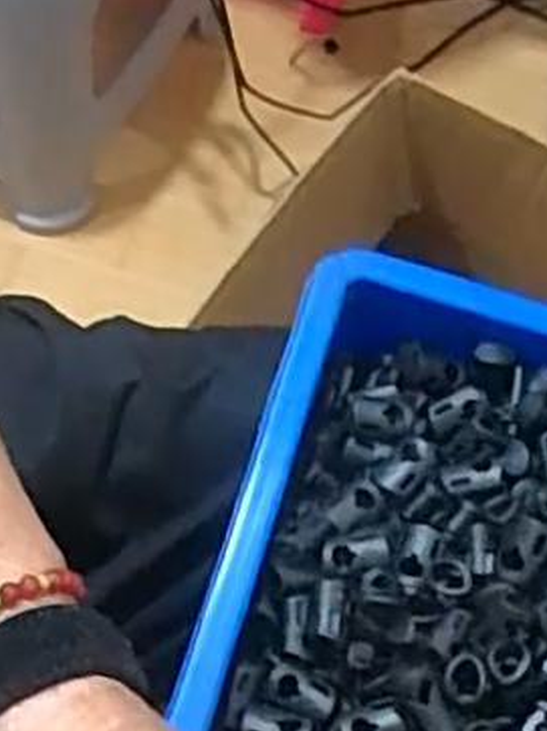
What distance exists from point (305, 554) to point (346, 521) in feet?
0.057

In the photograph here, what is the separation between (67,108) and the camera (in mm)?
955

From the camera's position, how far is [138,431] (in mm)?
508

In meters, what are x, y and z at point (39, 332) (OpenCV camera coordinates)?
(-0.102, -0.014, 0.511)

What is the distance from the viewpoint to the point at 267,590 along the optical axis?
14.59 inches

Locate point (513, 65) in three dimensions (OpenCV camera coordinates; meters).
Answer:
(0.233, -0.293, 1.179)

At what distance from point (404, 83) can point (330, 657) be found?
1.838 feet

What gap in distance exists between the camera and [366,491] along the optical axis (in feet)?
1.265

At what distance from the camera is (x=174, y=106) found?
1.115 m

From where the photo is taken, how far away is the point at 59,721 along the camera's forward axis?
288 millimetres

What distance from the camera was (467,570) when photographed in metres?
0.370

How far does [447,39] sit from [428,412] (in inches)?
32.88

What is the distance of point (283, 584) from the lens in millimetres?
369

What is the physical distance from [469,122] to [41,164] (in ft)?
1.232

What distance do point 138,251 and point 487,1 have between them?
1.435 ft

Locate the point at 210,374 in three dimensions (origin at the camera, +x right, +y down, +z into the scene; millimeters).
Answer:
(-27, 4, 515)

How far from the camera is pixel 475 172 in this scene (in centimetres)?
82.6
